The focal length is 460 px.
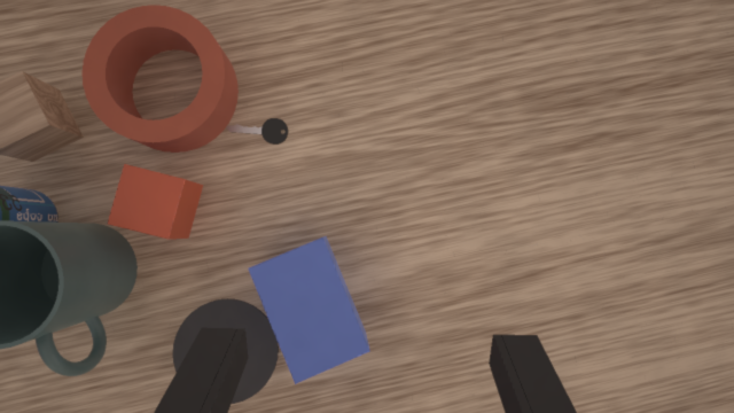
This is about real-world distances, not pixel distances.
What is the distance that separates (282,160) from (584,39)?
30.7 cm

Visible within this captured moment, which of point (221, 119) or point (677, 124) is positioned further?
point (677, 124)

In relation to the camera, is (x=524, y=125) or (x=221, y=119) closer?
(x=221, y=119)

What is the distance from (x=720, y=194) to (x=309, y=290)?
0.40m

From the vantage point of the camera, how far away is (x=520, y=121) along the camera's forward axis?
0.43 metres

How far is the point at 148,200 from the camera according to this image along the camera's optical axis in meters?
0.36

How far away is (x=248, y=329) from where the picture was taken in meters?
0.41

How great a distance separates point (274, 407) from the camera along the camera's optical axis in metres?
0.41

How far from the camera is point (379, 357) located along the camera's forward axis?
0.42 m

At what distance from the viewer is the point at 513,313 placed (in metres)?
0.42

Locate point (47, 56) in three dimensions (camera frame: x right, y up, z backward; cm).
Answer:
(-28.6, 13.4, -41.4)

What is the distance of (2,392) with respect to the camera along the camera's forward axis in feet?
1.30

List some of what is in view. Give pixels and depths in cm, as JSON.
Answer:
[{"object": "mug", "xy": [84, 285], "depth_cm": 32.5}, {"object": "coaster", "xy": [256, 340], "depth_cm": 40.7}, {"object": "key", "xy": [266, 131], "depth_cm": 41.8}, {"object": "block", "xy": [310, 309], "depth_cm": 34.9}]

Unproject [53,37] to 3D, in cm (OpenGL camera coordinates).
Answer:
(-28.1, 15.2, -41.5)

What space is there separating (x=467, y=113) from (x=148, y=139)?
10.89 inches

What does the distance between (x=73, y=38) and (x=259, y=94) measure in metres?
0.17

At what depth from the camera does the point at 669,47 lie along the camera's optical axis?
1.460 ft
